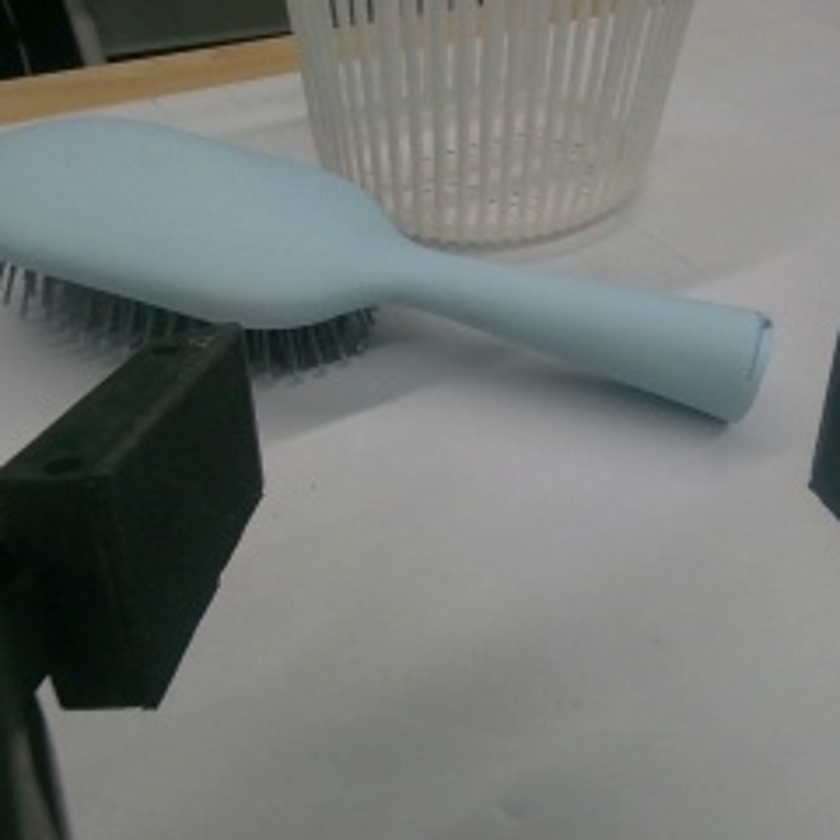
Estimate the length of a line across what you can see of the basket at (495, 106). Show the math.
Real span ≈ 12.2 cm
Edges: (309, 122), (659, 122)
Span in pixels = 659 - 309 = 350 px
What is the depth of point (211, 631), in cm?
16.1
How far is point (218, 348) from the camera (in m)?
0.094
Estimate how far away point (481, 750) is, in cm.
14.7
